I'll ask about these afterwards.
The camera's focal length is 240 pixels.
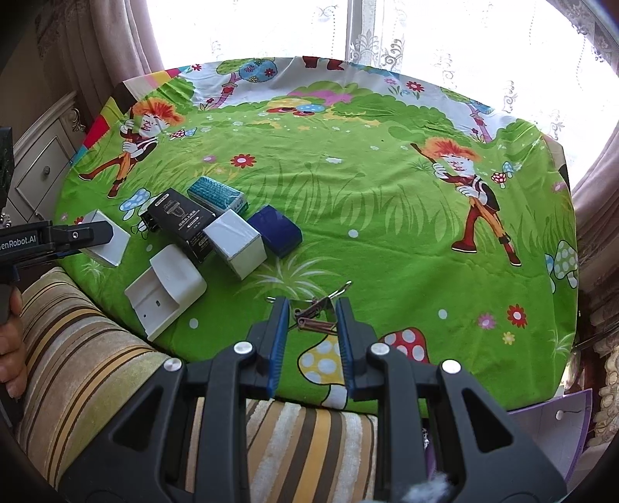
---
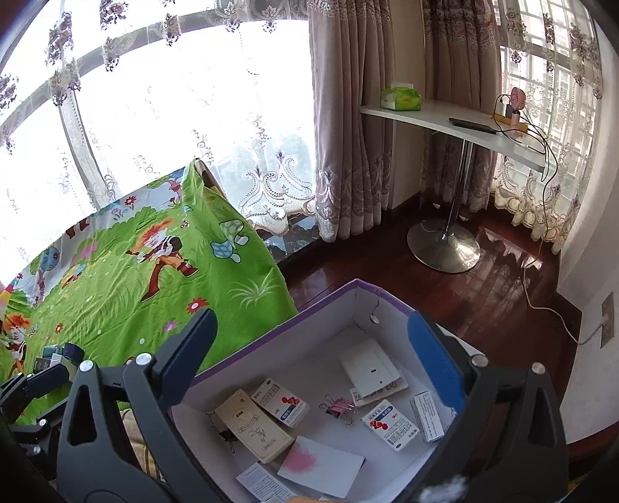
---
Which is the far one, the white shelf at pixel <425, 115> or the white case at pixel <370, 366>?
The white shelf
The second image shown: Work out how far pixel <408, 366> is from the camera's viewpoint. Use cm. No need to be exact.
29 centimetres
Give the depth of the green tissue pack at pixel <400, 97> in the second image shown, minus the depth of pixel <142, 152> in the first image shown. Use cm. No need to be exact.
34 centimetres
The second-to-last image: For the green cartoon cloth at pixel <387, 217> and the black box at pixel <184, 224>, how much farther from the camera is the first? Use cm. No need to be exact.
6 centimetres
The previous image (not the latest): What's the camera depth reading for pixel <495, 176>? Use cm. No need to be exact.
32 centimetres
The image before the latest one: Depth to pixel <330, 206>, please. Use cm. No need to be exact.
26 centimetres
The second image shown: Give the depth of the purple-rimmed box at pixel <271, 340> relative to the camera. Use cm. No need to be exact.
26 centimetres
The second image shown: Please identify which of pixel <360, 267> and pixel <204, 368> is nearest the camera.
Pixel <204, 368>
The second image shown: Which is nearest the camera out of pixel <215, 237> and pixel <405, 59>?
Pixel <215, 237>
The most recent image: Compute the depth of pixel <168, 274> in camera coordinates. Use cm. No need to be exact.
36 centimetres
